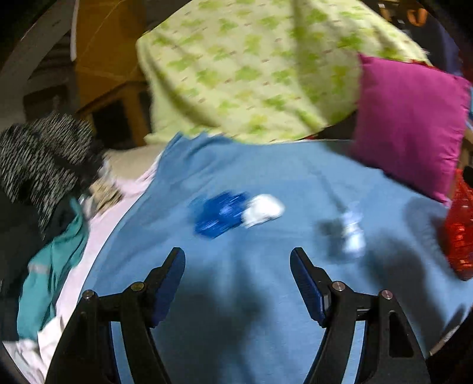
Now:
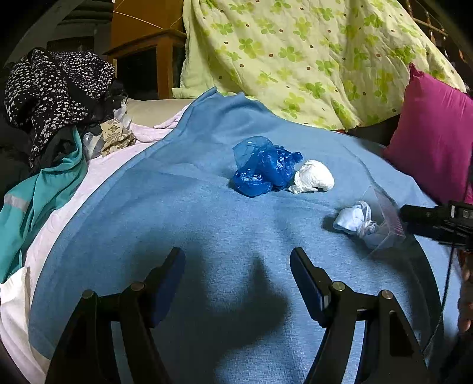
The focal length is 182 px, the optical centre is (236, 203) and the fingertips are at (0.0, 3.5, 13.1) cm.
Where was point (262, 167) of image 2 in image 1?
[216, 214]
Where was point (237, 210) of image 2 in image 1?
[203, 251]
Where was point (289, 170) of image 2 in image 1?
[236, 211]
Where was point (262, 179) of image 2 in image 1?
[219, 223]
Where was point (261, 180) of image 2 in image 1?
[218, 223]
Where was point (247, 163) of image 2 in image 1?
[203, 213]
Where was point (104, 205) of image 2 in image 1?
[109, 260]
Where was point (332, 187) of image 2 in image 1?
[281, 214]
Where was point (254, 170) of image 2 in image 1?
[210, 217]
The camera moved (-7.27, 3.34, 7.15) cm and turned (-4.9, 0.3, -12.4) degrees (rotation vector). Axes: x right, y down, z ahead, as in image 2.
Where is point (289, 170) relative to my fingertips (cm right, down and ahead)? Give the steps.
Match in image 1: (236, 211)
Lens distortion: small
Without the rotation = (236, 211) rotated by (4.9, -0.3, 12.4) degrees = (235, 195)
Parallax in x = 235 - 289 = -54 px
Pixels from centre = 235 - 236 = -1 px
Depth = (focal length · move right - pixels from centre · move ahead) / parallax = (182 · (-7.27) - (-1) · 7.15) / (-54) = (-1323.14 - (-7.15)) / (-54) = -1315.99 / (-54) = 24.4 cm
Right of the camera ≈ 7.4 cm
Down from the camera ≈ -4.5 cm
Offset = (right, down, depth) - fingertips = (7.4, -4.5, 24.4) - (0.0, 3.5, 13.1) = (7.4, -8.0, 11.3) cm
Would closing now pinch that exact spot? no
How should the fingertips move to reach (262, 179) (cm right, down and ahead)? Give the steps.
Match in image 1: (219, 223)
Lens distortion: small
Without the rotation = (219, 223) rotated by (4.9, -0.3, 12.4) degrees = (216, 203)
Parallax in x = 216 - 262 = -46 px
Pixels from centre = 216 - 236 = -20 px
Depth = (focal length · move right - pixels from centre · move ahead) / parallax = (182 · (-7.27) - (-20) · 7.15) / (-46) = (-1323.14 - (-143)) / (-46) = -1180.14 / (-46) = 25.7 cm
Right of the camera ≈ 3.8 cm
Down from the camera ≈ -3.3 cm
Offset = (right, down, depth) - fingertips = (3.8, -3.3, 25.7) - (0.0, 3.5, 13.1) = (3.8, -6.8, 12.6) cm
Would closing now pinch that exact spot? no
